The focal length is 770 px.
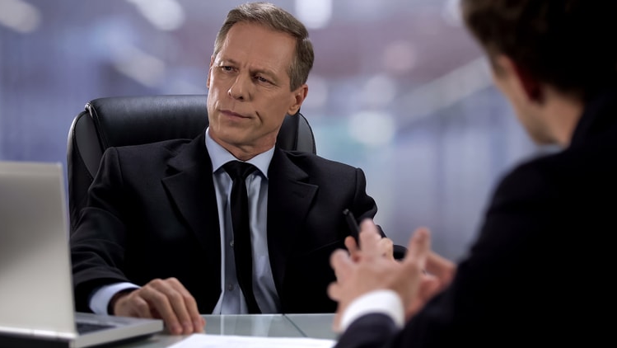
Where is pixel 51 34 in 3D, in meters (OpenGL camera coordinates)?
(-1.38, 0.75, -4.12)

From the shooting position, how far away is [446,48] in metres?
4.11

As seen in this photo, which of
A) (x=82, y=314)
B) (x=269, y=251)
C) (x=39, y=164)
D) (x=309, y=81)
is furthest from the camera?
(x=309, y=81)

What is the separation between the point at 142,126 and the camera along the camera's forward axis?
221cm

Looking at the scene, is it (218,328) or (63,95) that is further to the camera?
(63,95)

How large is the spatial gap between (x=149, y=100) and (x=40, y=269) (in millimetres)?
1232

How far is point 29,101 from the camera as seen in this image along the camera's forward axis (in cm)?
413

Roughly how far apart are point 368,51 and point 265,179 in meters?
2.17

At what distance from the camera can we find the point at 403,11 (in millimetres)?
4079

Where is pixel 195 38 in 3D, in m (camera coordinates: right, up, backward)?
(-0.61, 0.73, -4.13)

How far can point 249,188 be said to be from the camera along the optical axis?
207 cm

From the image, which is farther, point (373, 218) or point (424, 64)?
point (424, 64)

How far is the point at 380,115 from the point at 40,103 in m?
1.83

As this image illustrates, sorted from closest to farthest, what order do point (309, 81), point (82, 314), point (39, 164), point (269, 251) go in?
point (39, 164), point (82, 314), point (269, 251), point (309, 81)

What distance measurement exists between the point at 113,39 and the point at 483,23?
11.5 feet

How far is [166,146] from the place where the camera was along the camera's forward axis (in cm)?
211

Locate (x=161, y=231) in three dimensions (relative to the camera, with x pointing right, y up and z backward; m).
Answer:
(-0.37, -0.15, -1.94)

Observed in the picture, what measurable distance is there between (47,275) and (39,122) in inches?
129

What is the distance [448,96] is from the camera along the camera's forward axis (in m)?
4.12

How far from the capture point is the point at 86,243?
1.80m

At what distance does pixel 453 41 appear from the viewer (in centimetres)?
411

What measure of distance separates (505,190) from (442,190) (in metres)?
3.39
